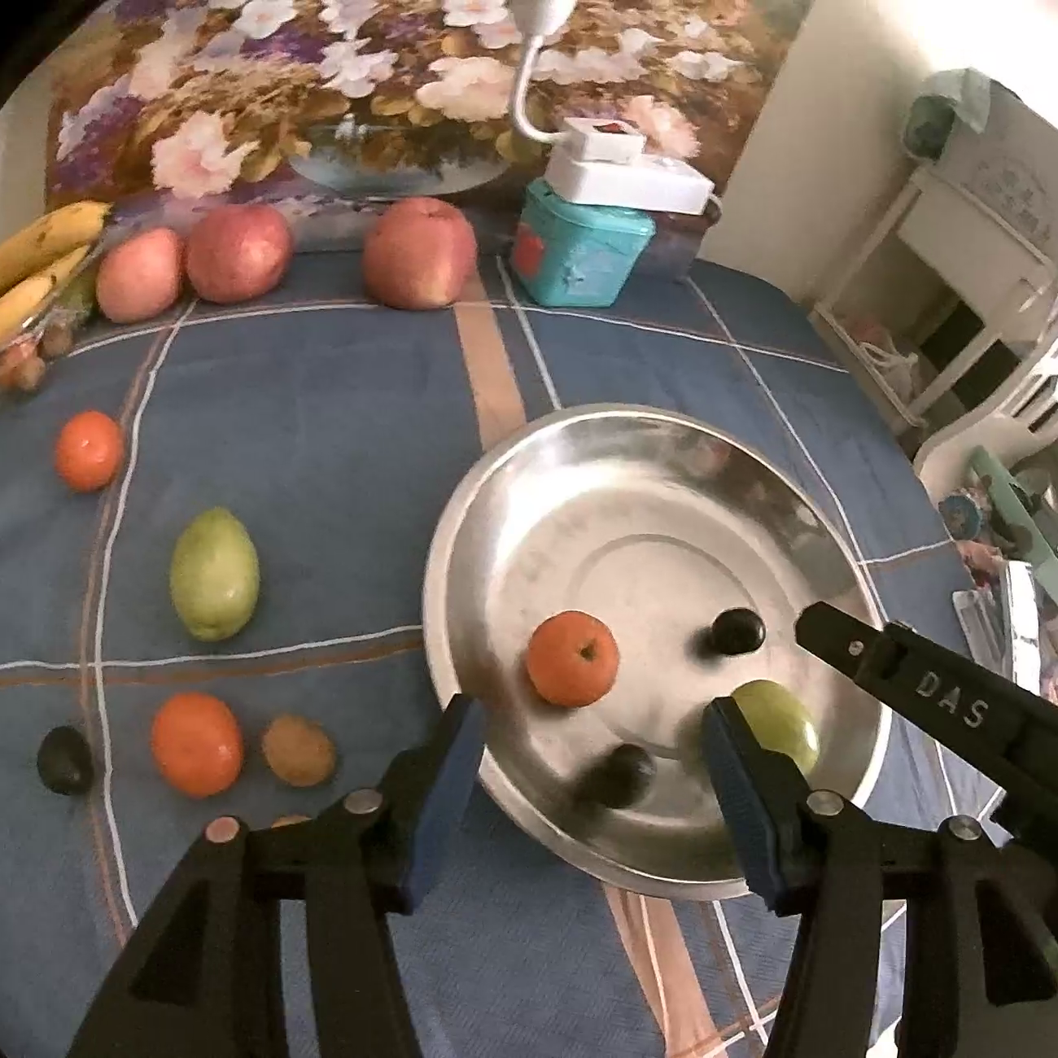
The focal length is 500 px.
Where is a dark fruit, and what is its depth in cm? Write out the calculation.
Location: (740, 630)
Edge pixels: (710, 631), (765, 631)
Size in pixels = 765 − 710 = 55 px
Real size ≈ 2.6 cm
Depth = focal length × real size / size in pixels = 500 × 2.6 / 55 = 23.6 cm
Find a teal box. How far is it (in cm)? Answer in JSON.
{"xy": [572, 255], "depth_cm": 28.3}
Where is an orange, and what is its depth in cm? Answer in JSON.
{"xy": [197, 747], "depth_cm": 11.5}
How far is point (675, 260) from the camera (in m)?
0.390
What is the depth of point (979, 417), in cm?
35.0
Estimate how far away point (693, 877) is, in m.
0.149
